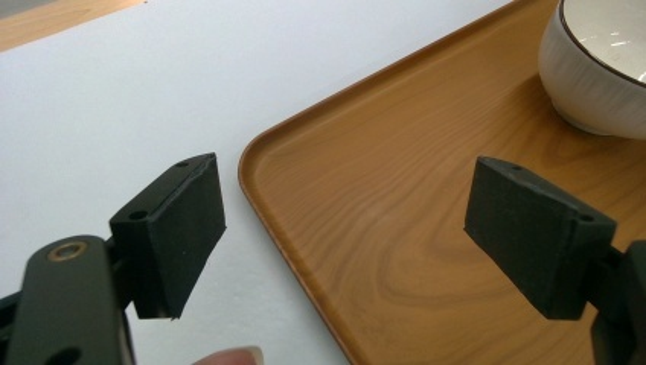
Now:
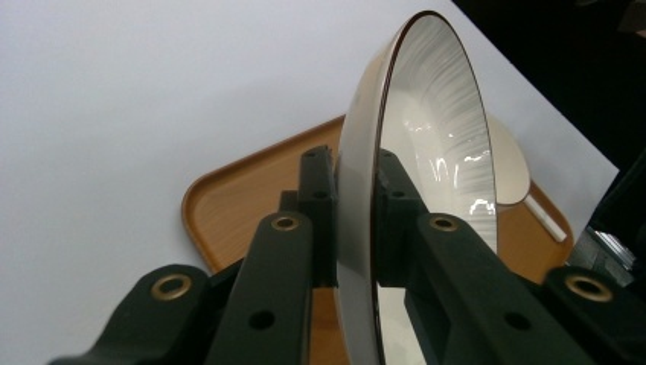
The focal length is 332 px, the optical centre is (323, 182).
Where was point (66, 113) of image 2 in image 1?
[144, 98]
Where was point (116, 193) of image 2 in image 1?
hidden
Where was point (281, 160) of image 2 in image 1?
[352, 109]
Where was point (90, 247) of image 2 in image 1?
hidden
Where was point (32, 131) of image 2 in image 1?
[118, 118]
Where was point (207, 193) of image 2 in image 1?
[269, 154]
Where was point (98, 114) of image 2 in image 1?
[169, 95]
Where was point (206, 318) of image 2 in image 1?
on the gripper
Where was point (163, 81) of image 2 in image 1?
[227, 53]
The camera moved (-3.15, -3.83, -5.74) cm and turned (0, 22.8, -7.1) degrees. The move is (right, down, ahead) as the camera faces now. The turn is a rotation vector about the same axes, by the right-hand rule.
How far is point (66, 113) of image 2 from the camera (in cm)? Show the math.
In image 1: (144, 98)
Lens distortion: small
Without the rotation = (144, 98) rotated by (0, -22.8, 7.1) degrees = (-69, 25)
Disparity in x = -69 - 66 = -135 px
Pixels from centre = -69 - 323 = -392 px
Depth = (focal length * move right - pixels from centre * move ahead) / disparity = (332 * (-3.15) - (-392) * (-5.74)) / (-135) = (-1045.8 - 2250.08) / (-135) = -3295.88 / (-135) = 24.4 cm
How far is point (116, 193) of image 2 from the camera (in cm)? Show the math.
In image 1: hidden, so can't triangulate
Depth by eye ~ 23.2 cm
